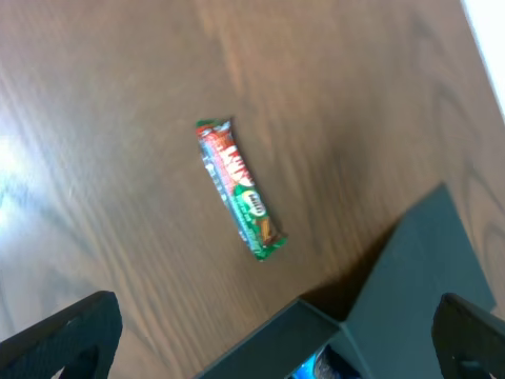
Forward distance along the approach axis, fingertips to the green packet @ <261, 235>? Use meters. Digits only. 0.195
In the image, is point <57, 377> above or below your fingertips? below
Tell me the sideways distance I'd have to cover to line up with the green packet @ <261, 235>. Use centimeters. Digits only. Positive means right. -1.2
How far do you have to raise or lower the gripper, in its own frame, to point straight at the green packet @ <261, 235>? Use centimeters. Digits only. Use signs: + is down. 10.4
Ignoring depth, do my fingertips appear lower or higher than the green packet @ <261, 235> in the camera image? lower
